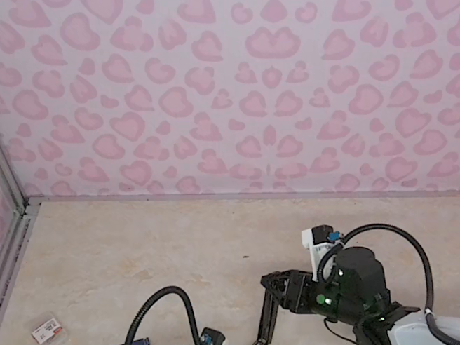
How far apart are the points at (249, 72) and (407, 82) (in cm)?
31.6
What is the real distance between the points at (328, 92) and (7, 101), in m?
0.649
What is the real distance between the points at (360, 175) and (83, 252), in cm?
65.3
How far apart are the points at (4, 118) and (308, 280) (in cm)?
72.3
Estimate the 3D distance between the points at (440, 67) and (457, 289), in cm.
44.3
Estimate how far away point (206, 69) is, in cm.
101.9
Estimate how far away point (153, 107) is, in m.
1.082
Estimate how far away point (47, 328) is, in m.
0.972
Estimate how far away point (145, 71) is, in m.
1.018
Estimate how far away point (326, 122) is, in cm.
111.3
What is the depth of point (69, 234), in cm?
117.0
